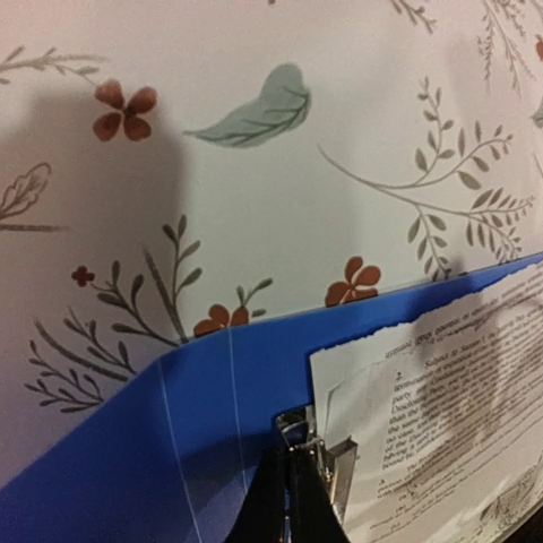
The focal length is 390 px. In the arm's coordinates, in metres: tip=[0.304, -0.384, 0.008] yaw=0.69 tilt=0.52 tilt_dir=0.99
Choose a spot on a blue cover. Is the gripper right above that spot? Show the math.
Blue cover: at (156, 466)
Spot straight below the gripper: (277, 453)
Gap right in the picture ≈ -0.033 m
Gap up in the picture ≈ 0.006 m (measured parallel to the ground, though from here the point appears below the landing spot)
Picture right, in the arm's axes = (cos(yaw), sin(yaw)) = (cos(0.69), sin(0.69)) = (0.771, 0.637)
Picture up, in the arm's axes = (-sin(yaw), cos(yaw)) = (-0.637, 0.771)
Move = gap right · picture right + gap up · picture up = -0.033 · (0.771, 0.637) + 0.006 · (-0.637, 0.771) = (-0.029, -0.016) m
New position = tip + move = (0.304, -0.384) + (-0.029, -0.016) = (0.275, -0.400) m
Distance to move = √((-0.029)² + (-0.016)²) = 0.033 m
Lined up (within 0.02 m)? 0.033 ≥ 0.02, so no
